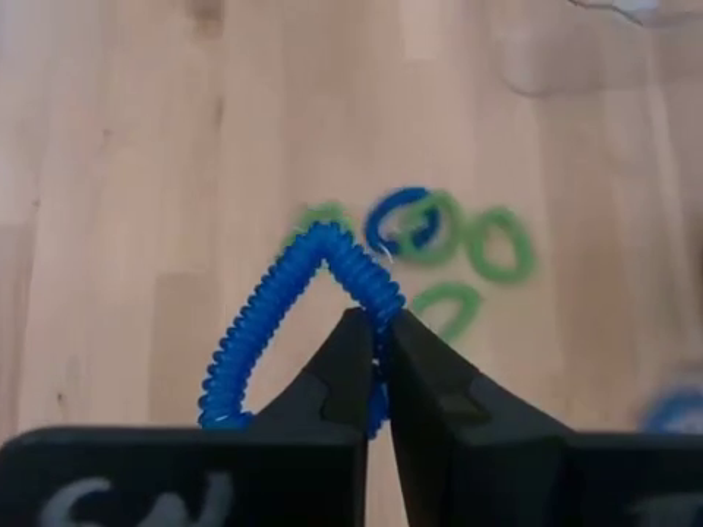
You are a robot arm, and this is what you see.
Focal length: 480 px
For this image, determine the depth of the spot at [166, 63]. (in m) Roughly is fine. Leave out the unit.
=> 0.38
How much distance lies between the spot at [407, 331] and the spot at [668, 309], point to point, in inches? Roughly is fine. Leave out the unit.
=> 13
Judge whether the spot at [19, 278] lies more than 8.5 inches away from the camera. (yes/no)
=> yes
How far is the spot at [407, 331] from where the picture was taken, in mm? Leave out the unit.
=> 92
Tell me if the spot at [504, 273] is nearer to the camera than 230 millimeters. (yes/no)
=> no
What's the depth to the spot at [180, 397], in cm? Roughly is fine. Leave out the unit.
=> 32
